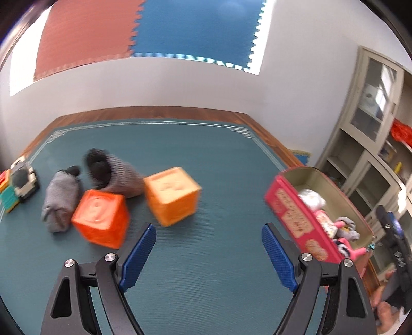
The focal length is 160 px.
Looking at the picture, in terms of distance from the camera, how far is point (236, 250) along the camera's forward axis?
0.679ft

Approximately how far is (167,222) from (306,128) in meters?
1.134

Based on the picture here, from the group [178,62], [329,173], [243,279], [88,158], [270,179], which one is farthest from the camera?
[329,173]

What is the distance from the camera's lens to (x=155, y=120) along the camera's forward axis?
48.4cm

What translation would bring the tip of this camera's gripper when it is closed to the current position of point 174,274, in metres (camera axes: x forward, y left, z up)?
(0.036, 0.041, -0.078)

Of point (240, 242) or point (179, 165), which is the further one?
point (179, 165)

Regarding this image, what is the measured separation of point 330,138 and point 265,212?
1.341m

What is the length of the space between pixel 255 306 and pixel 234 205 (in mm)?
170

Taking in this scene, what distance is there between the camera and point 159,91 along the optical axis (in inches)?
23.22

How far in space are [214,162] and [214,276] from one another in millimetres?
243

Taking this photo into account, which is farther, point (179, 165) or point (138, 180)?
point (179, 165)

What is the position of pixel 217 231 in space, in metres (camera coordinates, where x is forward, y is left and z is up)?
(0.227, -0.013, -0.073)

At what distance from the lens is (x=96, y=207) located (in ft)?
0.502

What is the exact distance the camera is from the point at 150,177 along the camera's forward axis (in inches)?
8.12

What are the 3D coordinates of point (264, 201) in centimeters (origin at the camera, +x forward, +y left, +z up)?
(29.2, -10.7, -3.8)

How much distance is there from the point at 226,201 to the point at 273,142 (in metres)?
0.377

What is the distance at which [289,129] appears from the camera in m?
0.909

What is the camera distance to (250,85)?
2.178 ft

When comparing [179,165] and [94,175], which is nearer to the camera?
[94,175]

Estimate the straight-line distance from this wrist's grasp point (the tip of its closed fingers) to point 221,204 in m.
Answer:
0.139

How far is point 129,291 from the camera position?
135 mm

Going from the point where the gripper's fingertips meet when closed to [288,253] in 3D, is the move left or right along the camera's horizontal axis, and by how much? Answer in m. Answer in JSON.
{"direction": "right", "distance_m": 0.045}

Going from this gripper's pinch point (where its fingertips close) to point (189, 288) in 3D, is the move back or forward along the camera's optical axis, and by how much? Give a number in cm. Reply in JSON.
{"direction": "forward", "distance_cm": 2.5}

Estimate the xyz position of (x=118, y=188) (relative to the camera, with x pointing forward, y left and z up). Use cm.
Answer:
(17.8, 11.3, -0.9)

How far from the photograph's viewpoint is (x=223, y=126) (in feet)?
1.764

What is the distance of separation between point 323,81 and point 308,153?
612mm

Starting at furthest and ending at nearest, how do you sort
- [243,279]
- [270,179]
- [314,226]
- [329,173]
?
[329,173] → [270,179] → [314,226] → [243,279]
